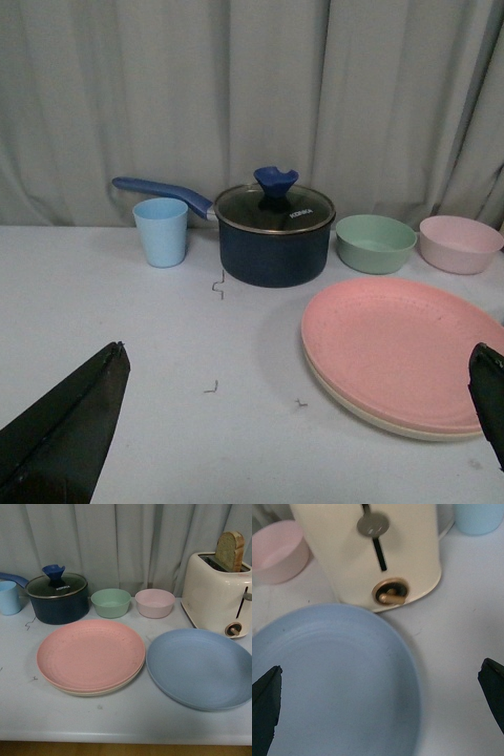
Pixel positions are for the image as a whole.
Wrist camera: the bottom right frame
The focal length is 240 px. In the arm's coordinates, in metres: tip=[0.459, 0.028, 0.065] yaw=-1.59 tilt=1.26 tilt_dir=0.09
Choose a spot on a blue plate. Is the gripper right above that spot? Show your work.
Blue plate: at (320, 677)
Where the gripper would land: (407, 739)
Offset right in the image: about -0.086 m
Offset up in the image: about 0.070 m
Image right, in the arm's axes = (cos(yaw), sin(yaw)) = (cos(-1.59), sin(-1.59)) = (-0.019, -1.000)
Image up, in the arm's axes = (-sin(yaw), cos(yaw)) = (1.000, -0.019)
Move = offset right * image right + offset up * image up = -0.086 * (-0.019, -1.000) + 0.070 * (1.000, -0.019) = (0.072, 0.085) m
Goal = tip + move = (0.459, 0.028) + (0.072, 0.085) = (0.531, 0.113) m
Distance to move = sqrt(0.072^2 + 0.085^2) = 0.111 m
Lined up (within 0.02 m)? 0.111 >= 0.02, so no
